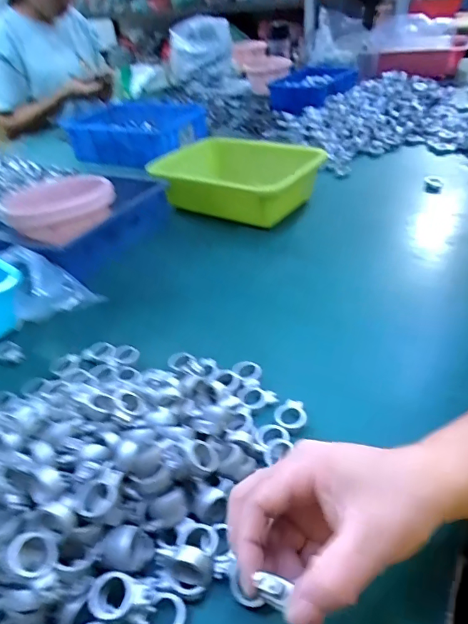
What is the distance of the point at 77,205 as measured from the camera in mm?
603

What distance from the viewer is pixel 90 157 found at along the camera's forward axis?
105.5 centimetres

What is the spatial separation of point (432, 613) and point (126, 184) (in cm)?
69.4

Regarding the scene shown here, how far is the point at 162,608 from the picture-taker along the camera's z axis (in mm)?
279

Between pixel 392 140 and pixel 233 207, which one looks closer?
pixel 233 207

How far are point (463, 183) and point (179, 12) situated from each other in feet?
6.90

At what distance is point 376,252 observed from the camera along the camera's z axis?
0.63 meters

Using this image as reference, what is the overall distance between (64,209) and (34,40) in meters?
1.08

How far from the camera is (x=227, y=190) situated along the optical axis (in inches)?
26.21

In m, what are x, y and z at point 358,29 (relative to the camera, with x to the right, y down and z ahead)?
(0.329, -0.749, 1.185)

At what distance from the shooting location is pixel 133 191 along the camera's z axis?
74.2 centimetres

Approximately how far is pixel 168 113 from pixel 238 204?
56.0 cm

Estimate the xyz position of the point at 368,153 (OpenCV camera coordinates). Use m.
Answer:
(0.267, -0.314, 0.885)

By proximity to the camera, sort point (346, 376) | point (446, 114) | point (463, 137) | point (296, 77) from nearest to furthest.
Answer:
1. point (346, 376)
2. point (463, 137)
3. point (446, 114)
4. point (296, 77)

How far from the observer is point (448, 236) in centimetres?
62.4

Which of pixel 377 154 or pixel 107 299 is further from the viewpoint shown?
pixel 377 154

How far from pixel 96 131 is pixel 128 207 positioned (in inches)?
15.24

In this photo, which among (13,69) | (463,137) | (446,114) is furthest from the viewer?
(13,69)

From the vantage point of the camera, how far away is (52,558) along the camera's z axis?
0.884 ft

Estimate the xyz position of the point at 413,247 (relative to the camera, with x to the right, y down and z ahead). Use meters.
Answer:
(0.249, -0.089, 0.621)

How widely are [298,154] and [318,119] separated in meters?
0.33

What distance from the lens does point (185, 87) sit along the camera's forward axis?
1588 millimetres

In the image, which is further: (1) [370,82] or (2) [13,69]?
(2) [13,69]
